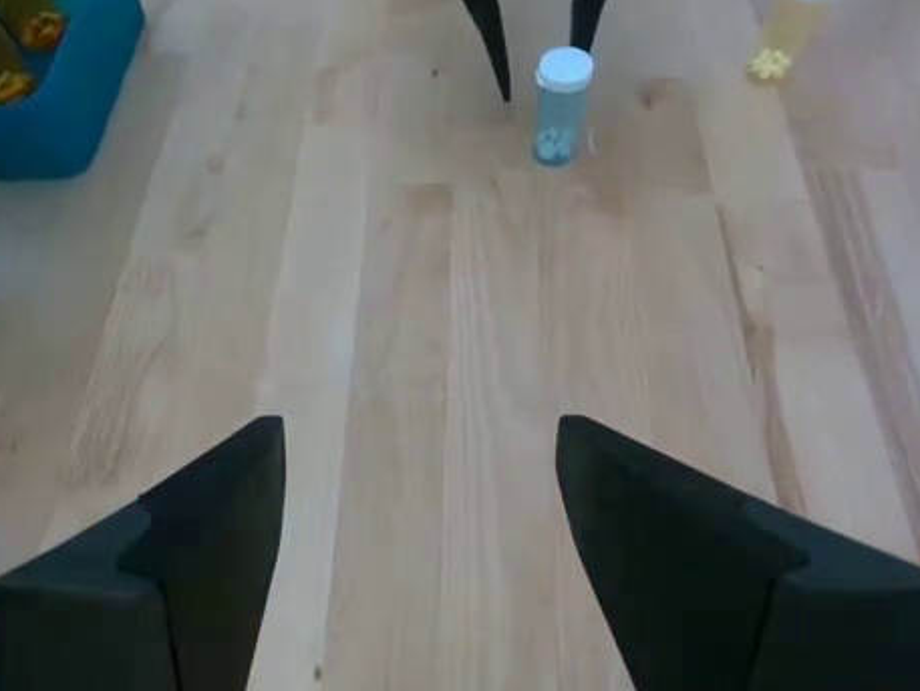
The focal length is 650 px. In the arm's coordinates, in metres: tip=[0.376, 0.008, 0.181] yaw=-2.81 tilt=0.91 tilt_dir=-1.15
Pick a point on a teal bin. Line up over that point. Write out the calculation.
Teal bin: at (27, 140)
Where the gripper would land: (447, 618)
Error right in the picture ≈ -0.231 m
Error up in the picture ≈ 0.260 m
Picture right, in the arm's axes = (cos(yaw), sin(yaw)) = (cos(-2.81), sin(-2.81)) = (-0.946, -0.326)
Picture up, in the arm's axes = (-sin(yaw), cos(yaw)) = (0.326, -0.946)
Move = error right · picture right + error up · picture up = -0.231 · (-0.946, -0.326) + 0.260 · (0.326, -0.946) = (0.303, -0.171) m
New position = tip + move = (0.376, 0.008) + (0.303, -0.171) = (0.679, -0.163) m
Distance to move = √(0.303² + (-0.171)²) = 0.348 m
Already lined up (within 0.02 m)? 0.348 ≥ 0.02, so no
